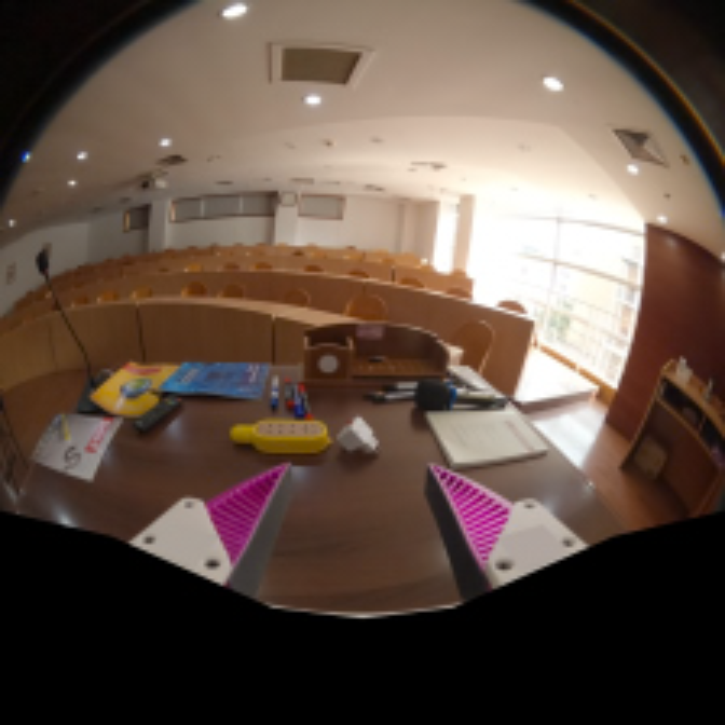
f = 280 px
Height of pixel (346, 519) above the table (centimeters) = 0
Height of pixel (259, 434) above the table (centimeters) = 3
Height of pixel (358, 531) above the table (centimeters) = 0
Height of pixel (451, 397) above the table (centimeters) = 4
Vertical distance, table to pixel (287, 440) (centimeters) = 3
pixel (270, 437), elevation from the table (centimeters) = 3
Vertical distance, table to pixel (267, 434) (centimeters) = 3
